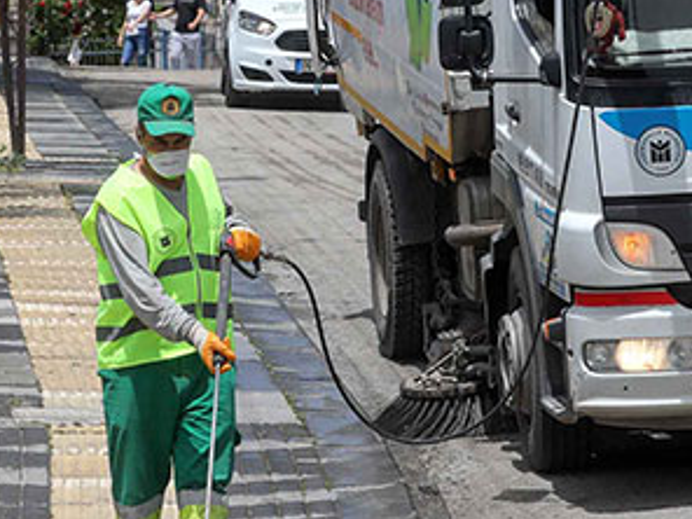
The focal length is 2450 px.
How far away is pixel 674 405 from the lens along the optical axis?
28.2 feet

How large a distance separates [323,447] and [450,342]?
1.38m

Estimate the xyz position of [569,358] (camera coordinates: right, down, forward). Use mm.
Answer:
(796, 355, 8710)

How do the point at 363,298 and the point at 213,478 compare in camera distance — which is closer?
the point at 213,478

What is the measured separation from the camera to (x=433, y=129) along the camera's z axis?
36.5 ft

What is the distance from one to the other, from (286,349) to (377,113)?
4.40 ft

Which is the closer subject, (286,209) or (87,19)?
(286,209)

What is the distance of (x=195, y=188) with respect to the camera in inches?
294

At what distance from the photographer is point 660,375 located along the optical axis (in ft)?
28.2

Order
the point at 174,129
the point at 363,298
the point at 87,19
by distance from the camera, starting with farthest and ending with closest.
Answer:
the point at 87,19
the point at 363,298
the point at 174,129

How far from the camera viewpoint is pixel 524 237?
9.24m

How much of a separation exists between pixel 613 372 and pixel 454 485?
128cm

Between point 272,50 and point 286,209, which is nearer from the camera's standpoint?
point 286,209

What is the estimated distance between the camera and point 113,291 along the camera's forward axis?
7.31 m

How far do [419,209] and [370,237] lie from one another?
123cm

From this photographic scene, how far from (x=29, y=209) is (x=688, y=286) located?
29.8 feet

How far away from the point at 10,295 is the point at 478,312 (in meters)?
3.29

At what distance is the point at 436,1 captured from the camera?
1084 cm

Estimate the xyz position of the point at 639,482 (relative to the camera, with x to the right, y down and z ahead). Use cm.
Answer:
(112, 86, 935)

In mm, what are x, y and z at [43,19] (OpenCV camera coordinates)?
(-4670, -3706, 38133)

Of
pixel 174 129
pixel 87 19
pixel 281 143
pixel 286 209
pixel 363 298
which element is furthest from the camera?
pixel 87 19

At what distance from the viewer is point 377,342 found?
13.0 meters

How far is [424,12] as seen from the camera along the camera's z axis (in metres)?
11.2
